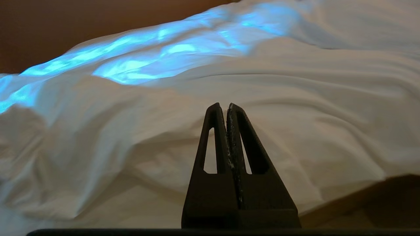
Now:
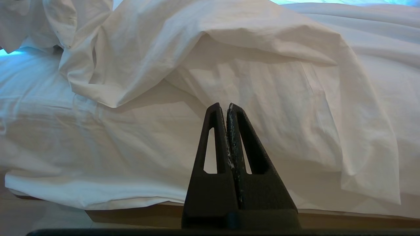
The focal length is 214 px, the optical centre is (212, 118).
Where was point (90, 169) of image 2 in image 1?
out of view
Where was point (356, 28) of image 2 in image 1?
[250, 82]
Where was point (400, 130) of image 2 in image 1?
[299, 154]
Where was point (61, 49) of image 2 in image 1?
out of view
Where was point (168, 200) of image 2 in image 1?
out of view
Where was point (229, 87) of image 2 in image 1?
[171, 170]
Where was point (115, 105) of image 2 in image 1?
[74, 214]
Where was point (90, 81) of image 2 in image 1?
[41, 200]
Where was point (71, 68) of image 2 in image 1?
[17, 196]
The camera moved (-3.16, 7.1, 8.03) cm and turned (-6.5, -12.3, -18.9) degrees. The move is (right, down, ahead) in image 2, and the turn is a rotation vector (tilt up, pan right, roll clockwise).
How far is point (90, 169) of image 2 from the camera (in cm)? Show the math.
Match in image 1: out of view, so can't triangulate
Depth: about 47.0 cm
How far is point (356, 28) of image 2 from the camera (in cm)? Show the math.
Match in image 1: (250, 82)
Lens distortion: small
With the camera's turn undone = (250, 82) rotated by (6.5, 12.3, 18.9) degrees = (316, 77)
Shift in y = 77 - 28 = 49 px
Pixels from centre = 77 - 118 = -41 px
Depth = (focal length * move down - pixels from centre * move ahead) / shift = (214 * 7.1 - (-41) * 8.03) / 49 = (1519.4 - (-329.23)) / 49 = 1848.63 / 49 = 37.7 cm
